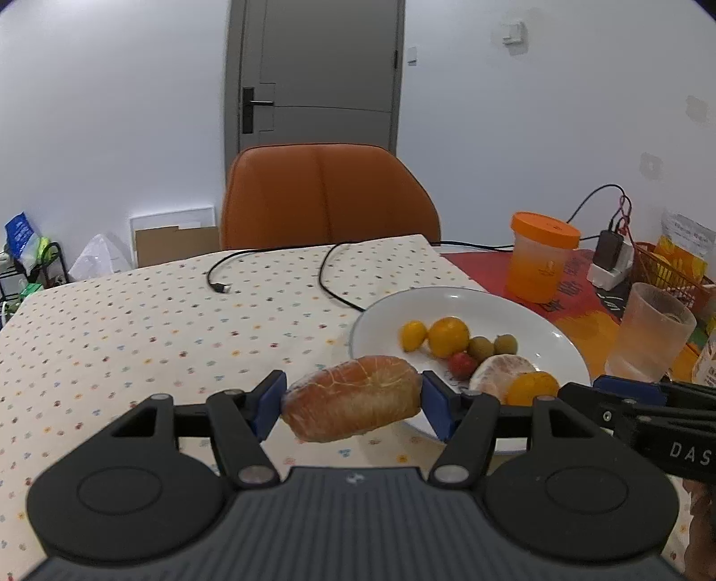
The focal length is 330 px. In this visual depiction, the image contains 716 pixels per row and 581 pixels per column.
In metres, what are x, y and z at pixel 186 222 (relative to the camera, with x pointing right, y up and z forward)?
(-0.824, 0.374, 1.456)

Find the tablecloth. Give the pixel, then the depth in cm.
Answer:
[134, 322], 31.4 cm

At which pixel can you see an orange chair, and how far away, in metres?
(327, 197), 0.658 metres

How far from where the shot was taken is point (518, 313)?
12.25 inches

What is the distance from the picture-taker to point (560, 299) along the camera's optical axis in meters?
0.426

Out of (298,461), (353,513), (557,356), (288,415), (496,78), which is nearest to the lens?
(353,513)

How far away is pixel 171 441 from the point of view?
0.216 ft

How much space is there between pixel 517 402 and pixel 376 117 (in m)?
1.663

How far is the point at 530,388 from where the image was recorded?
0.209 metres

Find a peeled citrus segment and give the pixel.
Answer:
(351, 403)

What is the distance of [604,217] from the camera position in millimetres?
652

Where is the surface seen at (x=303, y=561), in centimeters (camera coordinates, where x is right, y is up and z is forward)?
(-0.8, -3.9, 3.8)

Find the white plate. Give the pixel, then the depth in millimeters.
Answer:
(528, 313), 306 millimeters

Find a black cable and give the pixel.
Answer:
(219, 288)

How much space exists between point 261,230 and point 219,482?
521mm

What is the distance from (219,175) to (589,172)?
4.944 ft

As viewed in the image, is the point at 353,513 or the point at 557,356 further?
the point at 557,356

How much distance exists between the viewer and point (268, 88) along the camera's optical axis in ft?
4.263

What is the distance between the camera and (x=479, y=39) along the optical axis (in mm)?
880

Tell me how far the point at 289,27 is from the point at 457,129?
3.087 feet

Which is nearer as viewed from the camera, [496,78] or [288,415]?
[288,415]

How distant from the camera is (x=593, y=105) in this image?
22.86 inches
